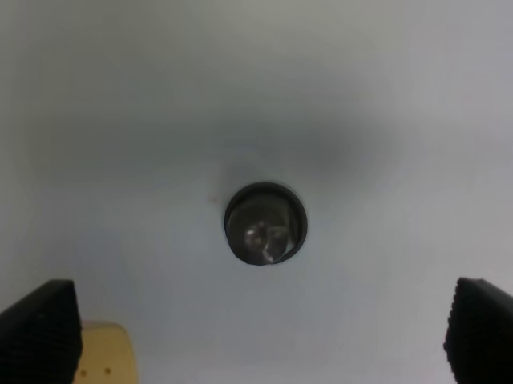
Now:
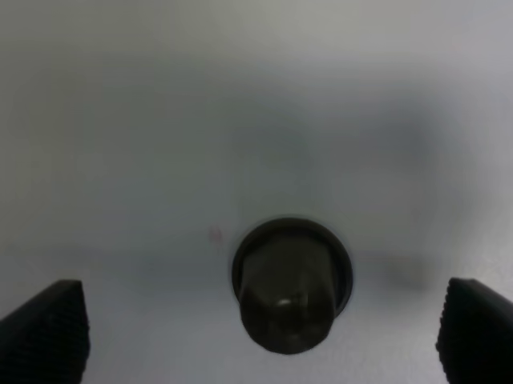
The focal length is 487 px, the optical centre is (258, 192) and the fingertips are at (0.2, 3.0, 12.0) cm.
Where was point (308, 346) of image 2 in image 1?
[273, 259]
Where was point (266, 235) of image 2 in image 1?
[246, 194]
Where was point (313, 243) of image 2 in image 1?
[277, 198]
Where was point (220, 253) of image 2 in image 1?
[215, 207]
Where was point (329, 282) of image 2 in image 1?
[287, 218]
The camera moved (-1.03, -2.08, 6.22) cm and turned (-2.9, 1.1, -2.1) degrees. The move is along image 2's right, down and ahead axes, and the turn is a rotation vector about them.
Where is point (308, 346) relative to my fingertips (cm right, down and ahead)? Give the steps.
Same point in image 1: (273, 259)
Lens distortion: small
Corrected for the turn = (273, 259) rotated by (2.9, -1.1, 2.1) degrees = (262, 234)
Shift in y = 234 - 346 = -112 px
Pixels from centre = 234 - 192 = 42 px
Depth = (focal length × move down - pixels from centre × move ahead) / shift = (487 × (-2.08) - 42 × 6.22) / (-112) = (-1012.96 - 261.24) / (-112) = -1274.2 / (-112) = 11.4 cm
Right of the camera = (x - centre x) × depth / focal length = (308 - 258) × 11.4 / 487 = 1.2 cm
Down from the camera = (y - centre y) × depth / focal length = (346 - 192) × 11.4 / 487 = 3.6 cm
Offset = (right, down, depth) - fingertips = (1.2, 3.6, 11.4) - (0.2, 3.0, 12.0) = (1.0, 0.6, -0.6) cm
Would closing now pinch that exact spot? yes
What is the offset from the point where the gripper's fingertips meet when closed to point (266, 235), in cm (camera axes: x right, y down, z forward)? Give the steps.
Same point in image 1: (246, 194)
Lens distortion: small
Corrected for the turn = (246, 194) rotated by (2.9, -1.1, 2.1) degrees = (237, 169)
Shift in y = 169 - 235 = -66 px
Pixels from centre = 169 - 192 = -23 px
Depth = (focal length × move down - pixels from centre × move ahead) / shift = (487 × (-2.08) - (-23) × 6.22) / (-66) = (-1012.96 - (-143.06)) / (-66) = -869.9 / (-66) = 13.2 cm
Right of the camera = (x - centre x) × depth / focal length = (266 - 258) × 13.2 / 487 = 0.2 cm
Down from the camera = (y - centre y) × depth / focal length = (235 - 192) × 13.2 / 487 = 1.2 cm
Offset = (right, down, depth) - fingertips = (0.2, 1.2, 13.2) - (0.2, 3.0, 12.0) = (0.0, -1.8, 1.2) cm
Would closing now pinch that exact spot? no
